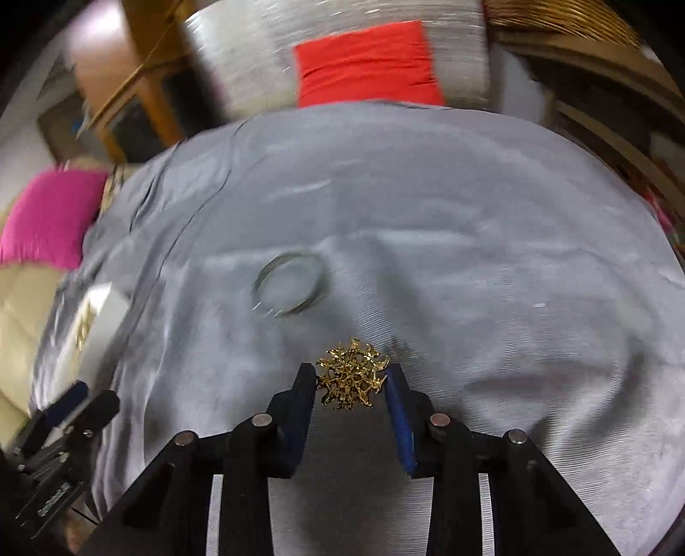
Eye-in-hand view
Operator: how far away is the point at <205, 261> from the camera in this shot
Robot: It's about 0.271 metres away.
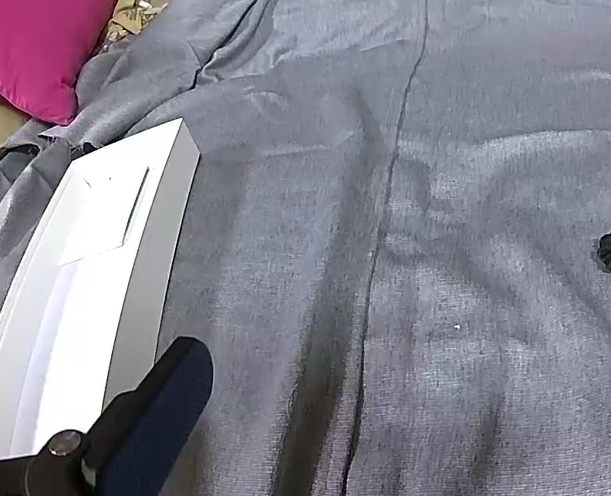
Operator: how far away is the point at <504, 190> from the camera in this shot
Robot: It's about 0.298 metres away.
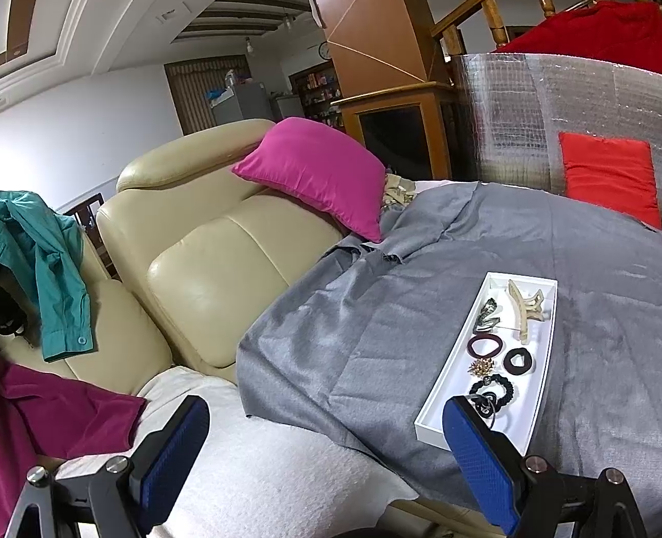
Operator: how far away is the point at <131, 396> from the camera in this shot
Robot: It's about 0.479 metres away.
